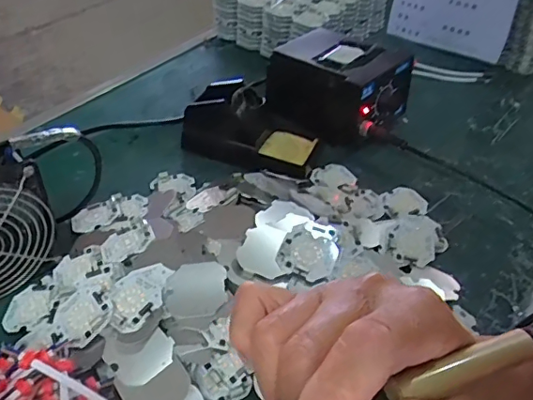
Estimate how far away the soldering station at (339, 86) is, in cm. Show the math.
Edges: (266, 85), (410, 85)
Physical span ≈ 17.7 cm
Span in pixels = 410 - 266 = 144 px
Focal length ≈ 530 px
Depth = focal length × physical span / span in pixels = 530 × 17.7 / 144 = 65.1 cm
